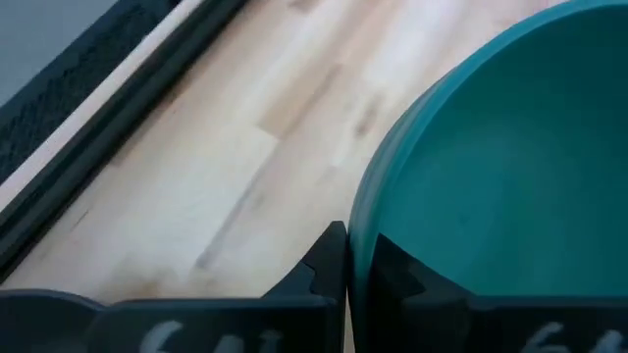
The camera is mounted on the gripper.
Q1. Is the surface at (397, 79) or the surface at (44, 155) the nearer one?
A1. The surface at (44, 155)

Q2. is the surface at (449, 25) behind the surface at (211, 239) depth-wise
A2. Yes

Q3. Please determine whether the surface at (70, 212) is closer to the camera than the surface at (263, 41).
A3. Yes

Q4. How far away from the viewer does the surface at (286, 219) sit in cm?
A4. 24 cm

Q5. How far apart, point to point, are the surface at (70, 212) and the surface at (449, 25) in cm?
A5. 36 cm

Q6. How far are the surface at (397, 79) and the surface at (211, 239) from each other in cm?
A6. 21 cm

